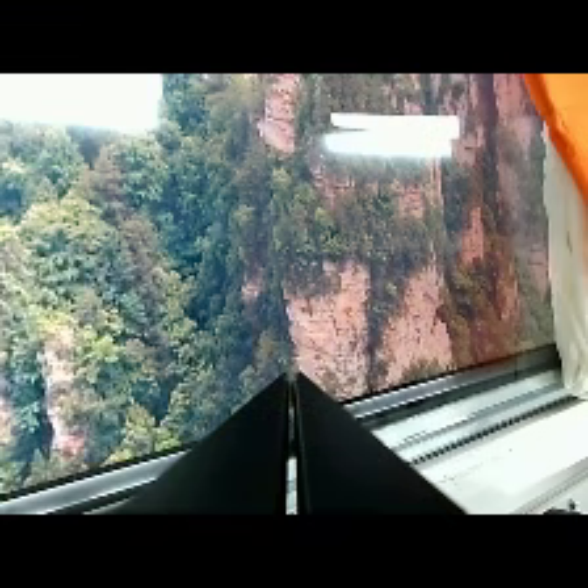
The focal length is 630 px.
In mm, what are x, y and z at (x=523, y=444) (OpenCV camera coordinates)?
(238, 135, 602)

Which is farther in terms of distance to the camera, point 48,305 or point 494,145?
point 494,145

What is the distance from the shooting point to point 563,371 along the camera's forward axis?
0.66 m

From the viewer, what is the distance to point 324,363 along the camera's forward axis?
1.467 feet

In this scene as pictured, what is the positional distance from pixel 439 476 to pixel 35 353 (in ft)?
1.15

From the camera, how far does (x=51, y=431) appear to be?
325 mm

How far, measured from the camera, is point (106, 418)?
0.34 m

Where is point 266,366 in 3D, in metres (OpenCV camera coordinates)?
(-0.005, 0.041, 0.415)

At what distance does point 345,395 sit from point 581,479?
14.39 inches

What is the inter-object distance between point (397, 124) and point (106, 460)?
341 mm

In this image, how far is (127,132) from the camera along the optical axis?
356 millimetres

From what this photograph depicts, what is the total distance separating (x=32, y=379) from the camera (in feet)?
1.05

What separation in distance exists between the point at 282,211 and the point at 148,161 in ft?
0.33

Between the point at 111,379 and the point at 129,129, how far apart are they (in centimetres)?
14.1

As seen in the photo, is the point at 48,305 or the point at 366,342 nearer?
the point at 48,305

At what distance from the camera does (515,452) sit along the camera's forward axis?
0.59 metres

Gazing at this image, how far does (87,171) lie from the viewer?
34.1 centimetres

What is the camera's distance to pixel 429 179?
0.53m

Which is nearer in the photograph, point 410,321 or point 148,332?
point 148,332

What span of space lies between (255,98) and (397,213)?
154mm

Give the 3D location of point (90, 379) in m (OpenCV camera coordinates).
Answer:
(-0.099, 0.040, 0.339)
